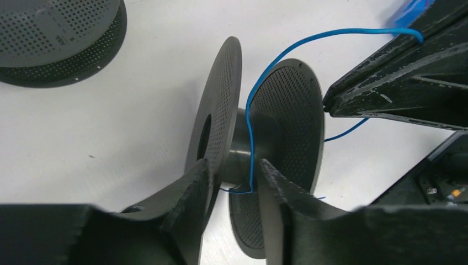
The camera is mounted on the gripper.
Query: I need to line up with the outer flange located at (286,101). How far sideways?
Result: Right 1.6 inches
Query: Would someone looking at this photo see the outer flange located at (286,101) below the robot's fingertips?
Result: No
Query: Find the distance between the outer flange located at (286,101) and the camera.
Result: Approx. 7.6 inches
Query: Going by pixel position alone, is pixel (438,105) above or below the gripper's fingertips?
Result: Above
